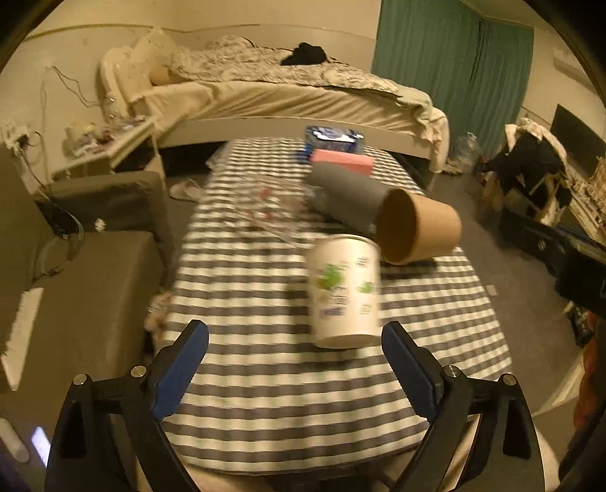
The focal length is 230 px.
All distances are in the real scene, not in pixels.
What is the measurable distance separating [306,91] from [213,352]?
1275mm

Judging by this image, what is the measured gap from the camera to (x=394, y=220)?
26.9 cm

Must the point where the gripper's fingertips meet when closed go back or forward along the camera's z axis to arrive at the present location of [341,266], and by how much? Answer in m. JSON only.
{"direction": "forward", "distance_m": 0.052}

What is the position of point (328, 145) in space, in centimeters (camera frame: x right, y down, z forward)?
(6.4, -21.3, 39.7)

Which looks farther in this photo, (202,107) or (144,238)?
(202,107)

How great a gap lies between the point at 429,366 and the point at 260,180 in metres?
0.356

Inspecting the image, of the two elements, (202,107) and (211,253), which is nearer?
(211,253)

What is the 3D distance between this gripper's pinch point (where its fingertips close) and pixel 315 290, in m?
0.062

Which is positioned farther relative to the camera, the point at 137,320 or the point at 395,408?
the point at 137,320

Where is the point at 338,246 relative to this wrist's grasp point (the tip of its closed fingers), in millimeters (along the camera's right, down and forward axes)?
(36, -46, 60)

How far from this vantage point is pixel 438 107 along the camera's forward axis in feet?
7.464

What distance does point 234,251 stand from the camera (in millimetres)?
265

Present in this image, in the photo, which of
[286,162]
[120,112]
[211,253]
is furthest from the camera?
[120,112]

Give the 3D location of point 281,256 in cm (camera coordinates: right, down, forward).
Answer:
(-1.4, -0.3, 26.6)

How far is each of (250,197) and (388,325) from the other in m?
0.283

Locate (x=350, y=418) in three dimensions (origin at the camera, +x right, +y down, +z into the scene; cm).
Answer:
(4.7, 13.2, 15.6)

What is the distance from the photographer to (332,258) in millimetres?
188

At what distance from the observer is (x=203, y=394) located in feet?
0.524

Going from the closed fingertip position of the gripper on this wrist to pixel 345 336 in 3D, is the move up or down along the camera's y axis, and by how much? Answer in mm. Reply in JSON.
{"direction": "down", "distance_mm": 21}

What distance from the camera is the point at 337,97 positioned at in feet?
3.373

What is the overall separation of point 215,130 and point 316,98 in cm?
57.4

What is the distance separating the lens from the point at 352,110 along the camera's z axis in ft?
3.571

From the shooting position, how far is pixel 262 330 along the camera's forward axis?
0.673ft

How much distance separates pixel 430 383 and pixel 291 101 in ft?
4.309

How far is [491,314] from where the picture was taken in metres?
0.228

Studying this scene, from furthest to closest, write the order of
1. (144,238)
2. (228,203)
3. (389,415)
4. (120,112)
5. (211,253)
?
(120,112) > (144,238) > (228,203) > (211,253) > (389,415)

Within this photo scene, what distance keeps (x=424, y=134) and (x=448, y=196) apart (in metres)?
0.612
